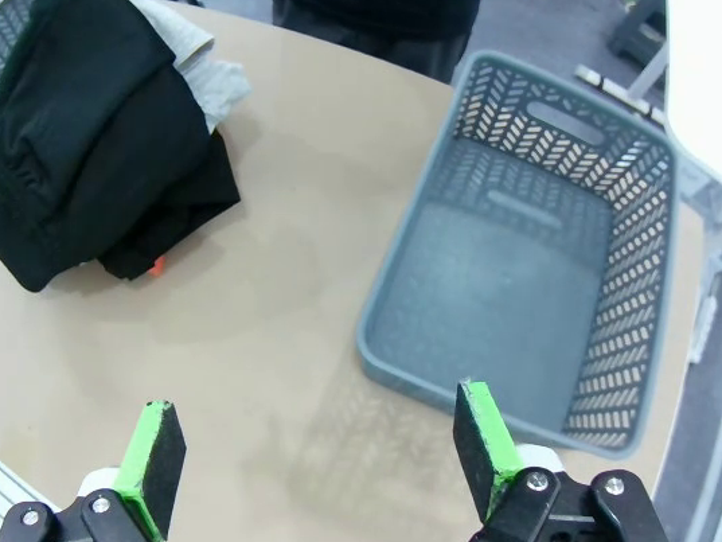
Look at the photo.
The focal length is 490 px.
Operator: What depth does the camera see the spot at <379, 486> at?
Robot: About 39.4 cm
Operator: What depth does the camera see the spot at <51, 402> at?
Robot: About 39.3 cm
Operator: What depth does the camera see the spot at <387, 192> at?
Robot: About 49.1 cm
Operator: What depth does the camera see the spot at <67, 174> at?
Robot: About 31.8 cm
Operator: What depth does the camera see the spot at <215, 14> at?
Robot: About 57.1 cm
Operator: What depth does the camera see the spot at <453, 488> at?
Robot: About 39.7 cm
